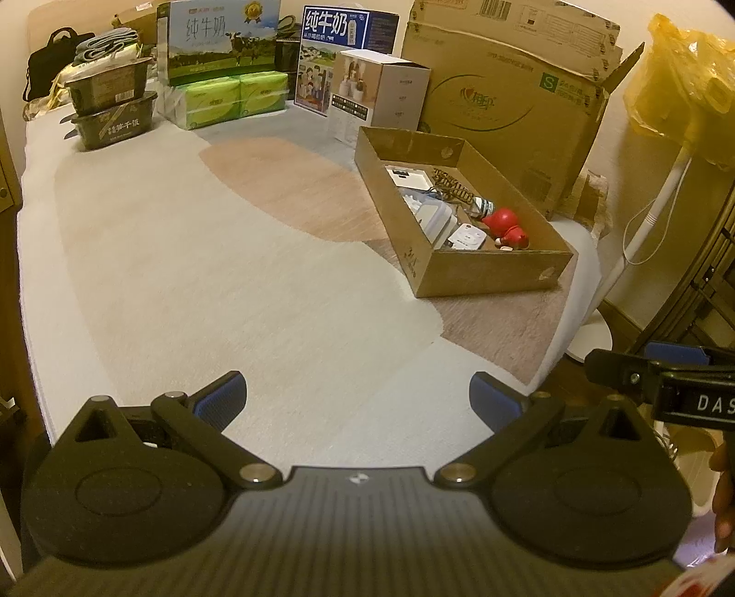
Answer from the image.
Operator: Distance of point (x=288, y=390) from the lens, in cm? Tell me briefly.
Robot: The estimated depth of point (x=288, y=390) from the camera is 26.4 centimetres.
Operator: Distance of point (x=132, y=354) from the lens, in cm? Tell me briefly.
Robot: The estimated depth of point (x=132, y=354) from the camera is 25.4 centimetres.
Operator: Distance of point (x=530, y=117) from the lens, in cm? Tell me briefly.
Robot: The estimated depth of point (x=530, y=117) from the camera is 47.2 centimetres.
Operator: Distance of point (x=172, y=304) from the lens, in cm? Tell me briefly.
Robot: The estimated depth of point (x=172, y=304) from the camera is 30.0 centimetres.
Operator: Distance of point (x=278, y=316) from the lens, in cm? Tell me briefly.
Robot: The estimated depth of point (x=278, y=316) from the camera is 31.4 centimetres.
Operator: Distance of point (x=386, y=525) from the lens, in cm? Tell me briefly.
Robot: The estimated depth of point (x=386, y=525) from the camera is 4.7 centimetres.
